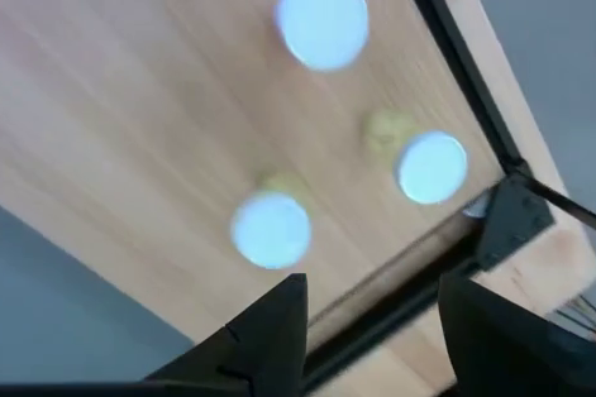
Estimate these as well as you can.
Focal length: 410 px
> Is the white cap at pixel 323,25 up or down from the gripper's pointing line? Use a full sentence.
In the gripper's frame, the vertical direction toward the white cap at pixel 323,25 is up.
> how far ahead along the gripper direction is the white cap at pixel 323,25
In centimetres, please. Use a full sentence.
Moving straight along its axis, the tool tip reaches the level of the white cap at pixel 323,25 after 3.5cm.
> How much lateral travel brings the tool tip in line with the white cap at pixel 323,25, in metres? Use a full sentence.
I need to move sideways to line up with the white cap at pixel 323,25, and the move is 0.017m left.
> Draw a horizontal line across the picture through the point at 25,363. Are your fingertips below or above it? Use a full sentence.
The fingertips appear above the point at 25,363 in the picture.
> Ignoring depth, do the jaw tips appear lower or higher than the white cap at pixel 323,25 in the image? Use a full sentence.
In the image, the jaw tips appear lower than the white cap at pixel 323,25.
